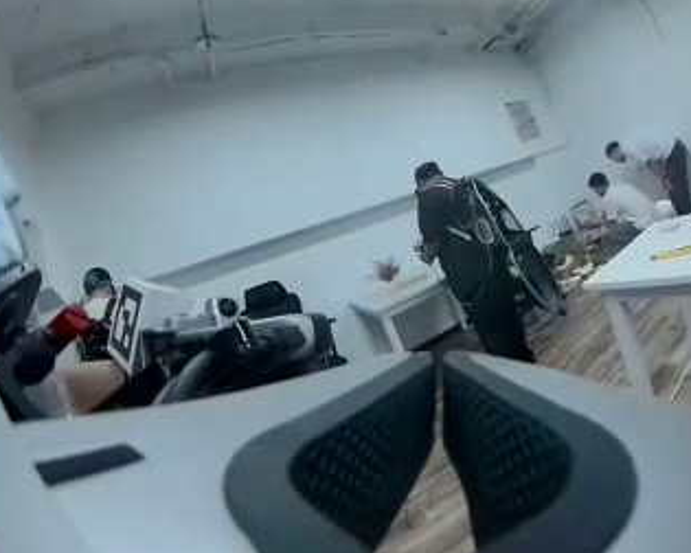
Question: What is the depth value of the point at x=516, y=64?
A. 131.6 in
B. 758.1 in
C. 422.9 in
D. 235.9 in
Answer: A

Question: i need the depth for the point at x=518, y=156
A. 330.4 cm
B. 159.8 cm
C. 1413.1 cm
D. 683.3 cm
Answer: A

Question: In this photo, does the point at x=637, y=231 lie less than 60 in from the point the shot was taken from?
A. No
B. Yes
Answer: A

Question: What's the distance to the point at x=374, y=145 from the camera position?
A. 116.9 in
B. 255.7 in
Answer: A

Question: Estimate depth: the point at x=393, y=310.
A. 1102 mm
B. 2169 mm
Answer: B

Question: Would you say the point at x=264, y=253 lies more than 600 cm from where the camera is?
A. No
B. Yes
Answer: A

